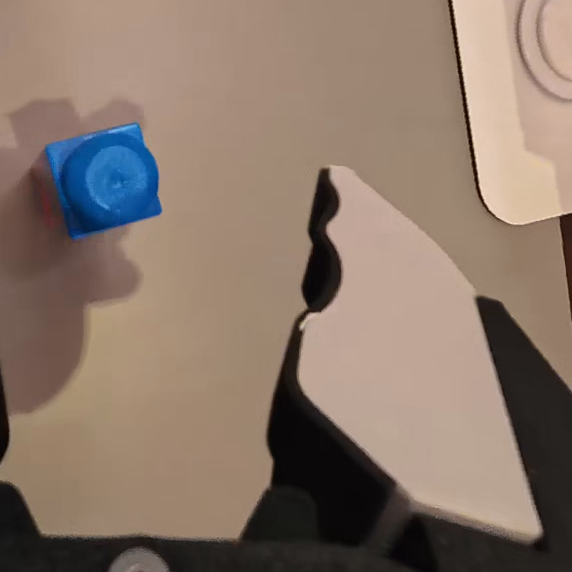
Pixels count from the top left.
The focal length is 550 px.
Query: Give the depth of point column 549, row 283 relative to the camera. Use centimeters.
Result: 41.7 cm
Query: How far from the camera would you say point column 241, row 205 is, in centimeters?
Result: 30.8 cm
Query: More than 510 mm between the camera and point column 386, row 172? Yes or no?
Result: no
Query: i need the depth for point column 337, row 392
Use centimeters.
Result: 7.8 cm
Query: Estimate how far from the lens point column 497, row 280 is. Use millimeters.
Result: 397 mm
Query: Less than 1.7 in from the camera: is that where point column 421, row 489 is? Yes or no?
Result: no
